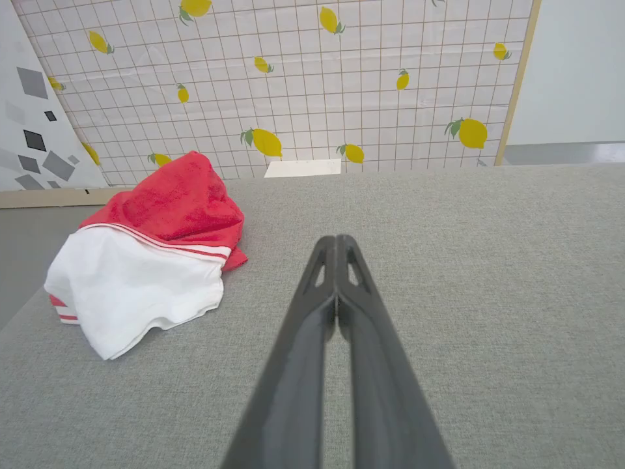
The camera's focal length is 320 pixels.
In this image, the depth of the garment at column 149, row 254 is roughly 26.5 cm.
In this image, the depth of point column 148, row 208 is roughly 31.1 cm.
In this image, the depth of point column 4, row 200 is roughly 120.7 cm.
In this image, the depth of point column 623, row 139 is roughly 102.3 cm.
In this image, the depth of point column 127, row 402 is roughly 22.3 cm.
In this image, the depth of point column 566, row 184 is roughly 36.5 cm.
